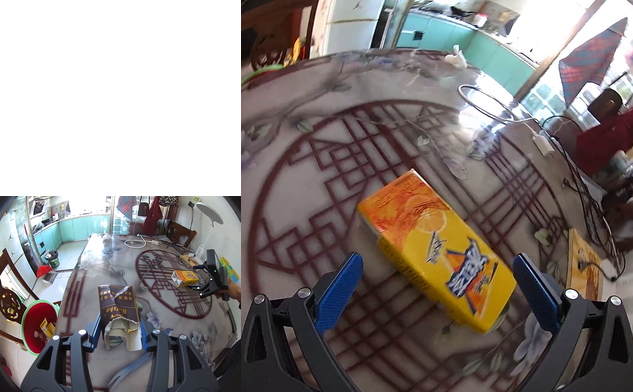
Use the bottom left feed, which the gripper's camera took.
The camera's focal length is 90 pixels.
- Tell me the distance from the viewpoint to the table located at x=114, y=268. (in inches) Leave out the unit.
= 13.0
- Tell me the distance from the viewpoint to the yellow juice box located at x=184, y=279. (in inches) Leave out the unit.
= 11.1
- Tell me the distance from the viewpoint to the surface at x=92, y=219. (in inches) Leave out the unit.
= 70.9
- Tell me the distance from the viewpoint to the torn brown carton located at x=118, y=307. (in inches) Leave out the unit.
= 4.3
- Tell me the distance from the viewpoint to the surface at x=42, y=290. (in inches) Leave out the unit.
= 43.4
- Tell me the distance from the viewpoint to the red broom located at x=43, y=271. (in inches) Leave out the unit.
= 43.6
